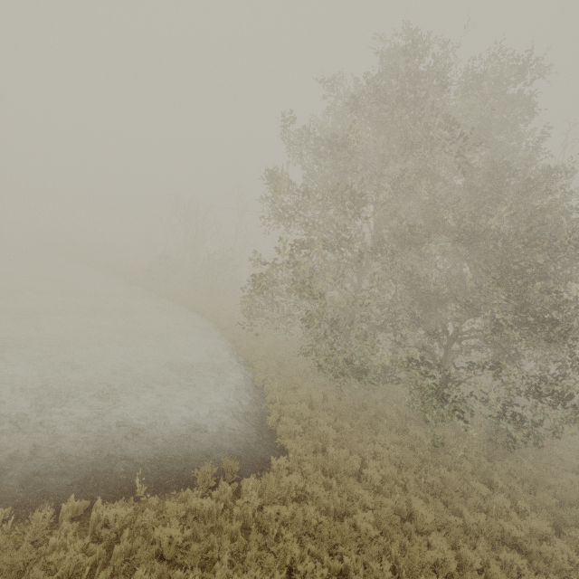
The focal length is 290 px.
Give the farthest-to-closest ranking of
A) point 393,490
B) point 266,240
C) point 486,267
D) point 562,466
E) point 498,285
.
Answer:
point 266,240, point 562,466, point 486,267, point 498,285, point 393,490

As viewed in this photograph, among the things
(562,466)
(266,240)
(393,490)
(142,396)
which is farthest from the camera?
(266,240)

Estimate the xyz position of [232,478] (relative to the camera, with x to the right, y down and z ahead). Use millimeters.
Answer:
(-1540, 5139, 7887)

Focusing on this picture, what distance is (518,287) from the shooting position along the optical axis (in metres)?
9.16

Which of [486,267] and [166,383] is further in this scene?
[166,383]

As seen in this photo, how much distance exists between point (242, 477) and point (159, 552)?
2.73 metres

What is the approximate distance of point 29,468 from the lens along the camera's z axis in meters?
6.83

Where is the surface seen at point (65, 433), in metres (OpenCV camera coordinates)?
(-6.34, 4.08, 8.20)

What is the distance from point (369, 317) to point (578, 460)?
34.1 ft

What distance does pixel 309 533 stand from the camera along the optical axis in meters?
6.59

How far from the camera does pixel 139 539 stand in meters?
5.68

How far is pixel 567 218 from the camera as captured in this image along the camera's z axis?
967cm

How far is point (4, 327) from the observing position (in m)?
14.6

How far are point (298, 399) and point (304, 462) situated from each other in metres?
3.59

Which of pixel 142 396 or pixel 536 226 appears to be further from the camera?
pixel 142 396

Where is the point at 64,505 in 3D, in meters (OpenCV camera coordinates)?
(-4.50, 4.32, 5.80)

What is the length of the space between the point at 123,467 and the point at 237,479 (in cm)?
295

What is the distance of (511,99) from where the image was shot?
12.1 metres

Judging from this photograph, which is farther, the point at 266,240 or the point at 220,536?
the point at 266,240

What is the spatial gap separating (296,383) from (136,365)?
25.1 ft

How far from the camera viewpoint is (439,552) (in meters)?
6.63

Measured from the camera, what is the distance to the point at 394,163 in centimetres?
1119
